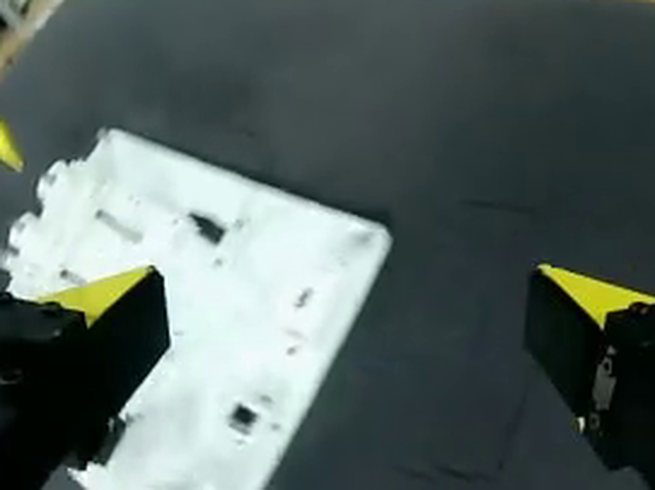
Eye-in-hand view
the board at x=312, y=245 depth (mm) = 318
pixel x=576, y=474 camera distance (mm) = 213
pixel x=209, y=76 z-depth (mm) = 437
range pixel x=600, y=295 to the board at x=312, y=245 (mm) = 235
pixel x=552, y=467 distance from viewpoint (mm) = 219
